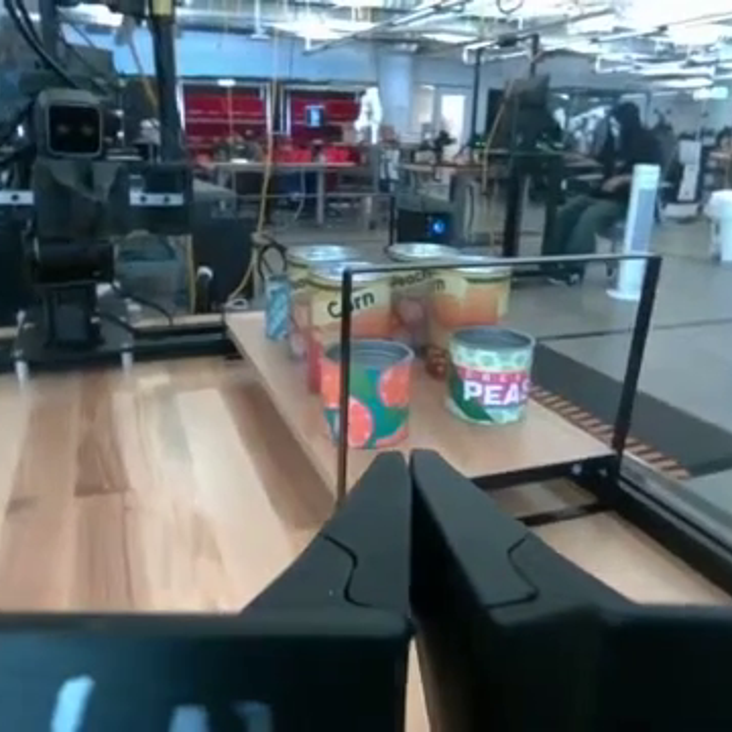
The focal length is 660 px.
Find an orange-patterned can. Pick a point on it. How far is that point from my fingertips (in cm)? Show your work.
Where the fingertips would meet: at (397, 481), depth ≈ 10.9 cm
Orange-patterned can: at (470, 291), depth ≈ 56.9 cm
Ahead = object depth - fingertip depth = 56.9 - 10.9 = 46.0 cm
Right of the fingertips ≈ 10.8 cm
Down from the fingertips ≈ -8.5 cm
Straight-line distance = sqrt(ahead^2 + right^2 + down^2) = sqrt(46.0^2 + 10.8^2 + (-8.5)^2) = 48.0 cm
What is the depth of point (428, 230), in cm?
462.7
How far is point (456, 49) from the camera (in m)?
4.756
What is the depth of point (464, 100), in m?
4.886
